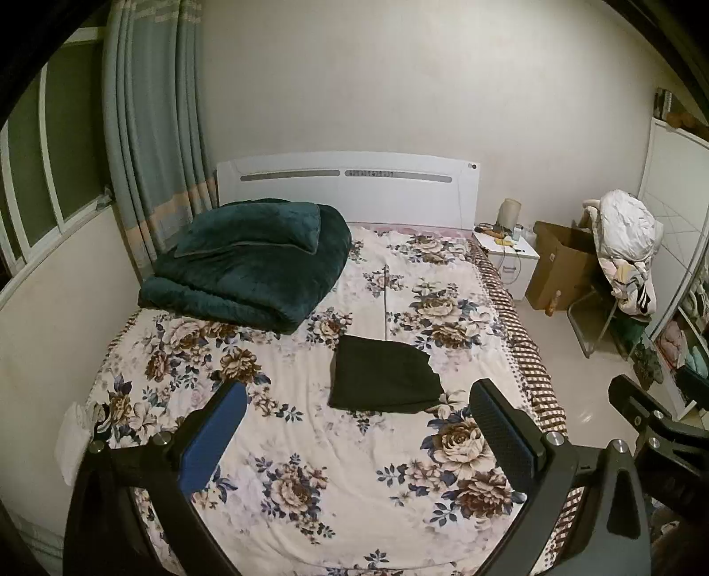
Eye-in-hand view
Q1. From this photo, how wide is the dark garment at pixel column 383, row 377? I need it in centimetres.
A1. 34.3 cm

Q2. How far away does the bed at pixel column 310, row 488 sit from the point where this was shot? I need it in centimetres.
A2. 53.8 cm

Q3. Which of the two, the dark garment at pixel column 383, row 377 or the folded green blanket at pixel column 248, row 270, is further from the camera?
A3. the folded green blanket

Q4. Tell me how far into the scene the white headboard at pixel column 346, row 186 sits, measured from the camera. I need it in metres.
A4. 1.647 m

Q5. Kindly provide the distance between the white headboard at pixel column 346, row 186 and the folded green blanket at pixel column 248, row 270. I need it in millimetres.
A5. 979 mm

